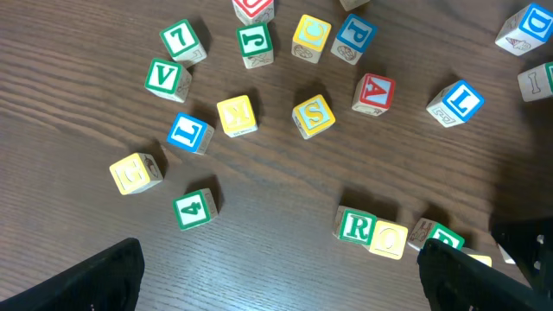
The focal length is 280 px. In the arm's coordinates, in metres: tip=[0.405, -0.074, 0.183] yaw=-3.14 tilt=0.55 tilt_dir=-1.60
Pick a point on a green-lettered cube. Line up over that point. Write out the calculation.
Green-lettered cube: at (194, 206)
Going straight down, the gripper lands at: (274, 206)
Gap right in the picture ~ -0.073 m
Gap up in the picture ~ 0.001 m
Picture right, in the arm's axes = (cos(yaw), sin(yaw)) = (cos(-3.14), sin(-3.14)) = (-1.000, -0.002)
Picture up, in the arm's axes = (-sin(yaw), cos(yaw)) = (0.002, -1.000)
Move = gap right * picture right + gap up * picture up = -0.073 * (-1.000, -0.002) + 0.001 * (0.002, -1.000) = (0.073, -0.001) m
Goal = tip + move = (0.405, -0.074) + (0.073, -0.001) = (0.478, -0.075) m
Distance to move = sqrt(0.073**2 + (-0.001)**2) = 0.073 m
Lined up already (within 0.02 m)? 0.073 >= 0.02, so no
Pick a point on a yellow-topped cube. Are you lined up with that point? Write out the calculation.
Yellow-topped cube: at (314, 117)
Going straight down, the gripper lands at: (274, 206)
Gap right in the picture ~ 0.035 m
Gap up in the picture ~ 0.084 m
Picture right, in the arm's axes = (cos(yaw), sin(yaw)) = (cos(-3.14), sin(-3.14)) = (-1.000, -0.002)
Picture up, in the arm's axes = (-sin(yaw), cos(yaw)) = (0.002, -1.000)
Move = gap right * picture right + gap up * picture up = 0.035 * (-1.000, -0.002) + 0.084 * (0.002, -1.000) = (-0.035, -0.084) m
Goal = tip + move = (0.405, -0.074) + (-0.035, -0.084) = (0.370, -0.158) m
Distance to move = sqrt((-0.035)**2 + (-0.084)**2) = 0.091 m
Lined up (within 0.02 m)? 0.091 >= 0.02, so no
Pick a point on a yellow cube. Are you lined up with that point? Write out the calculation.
Yellow cube: at (136, 175)
Going straight down, the gripper lands at: (274, 206)
Gap right in the picture ~ -0.127 m
Gap up in the picture ~ 0.029 m
Picture right, in the arm's axes = (cos(yaw), sin(yaw)) = (cos(-3.14), sin(-3.14)) = (-1.000, -0.002)
Picture up, in the arm's axes = (-sin(yaw), cos(yaw)) = (0.002, -1.000)
Move = gap right * picture right + gap up * picture up = -0.127 * (-1.000, -0.002) + 0.029 * (0.002, -1.000) = (0.127, -0.029) m
Goal = tip + move = (0.405, -0.074) + (0.127, -0.029) = (0.532, -0.103) m
Distance to move = sqrt(0.127**2 + (-0.029)**2) = 0.130 m
Lined up (within 0.02 m)? 0.130 >= 0.02, so no
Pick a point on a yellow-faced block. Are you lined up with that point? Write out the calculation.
Yellow-faced block: at (390, 232)
Going straight down, the gripper lands at: (274, 206)
Gap right in the picture ~ 0.104 m
Gap up in the picture ~ -0.020 m
Picture right, in the arm's axes = (cos(yaw), sin(yaw)) = (cos(-3.14), sin(-3.14)) = (-1.000, -0.002)
Picture up, in the arm's axes = (-sin(yaw), cos(yaw)) = (0.002, -1.000)
Move = gap right * picture right + gap up * picture up = 0.104 * (-1.000, -0.002) + (-0.020) * (0.002, -1.000) = (-0.104, 0.020) m
Goal = tip + move = (0.405, -0.074) + (-0.104, 0.020) = (0.301, -0.054) m
Distance to move = sqrt((-0.104)**2 + 0.020**2) = 0.106 m
Lined up (within 0.02 m)? 0.106 >= 0.02, so no
